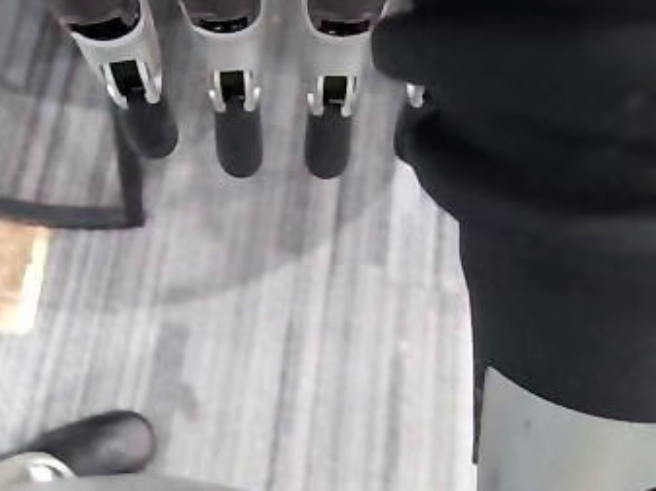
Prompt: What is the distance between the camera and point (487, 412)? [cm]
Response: about 9.0cm

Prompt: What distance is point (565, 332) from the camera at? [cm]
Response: about 7.3cm

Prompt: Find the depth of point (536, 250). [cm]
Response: about 6.8cm

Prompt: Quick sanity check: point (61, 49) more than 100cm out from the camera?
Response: no

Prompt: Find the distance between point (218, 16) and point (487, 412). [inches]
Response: about 4.2in

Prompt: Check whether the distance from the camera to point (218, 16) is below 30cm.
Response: yes

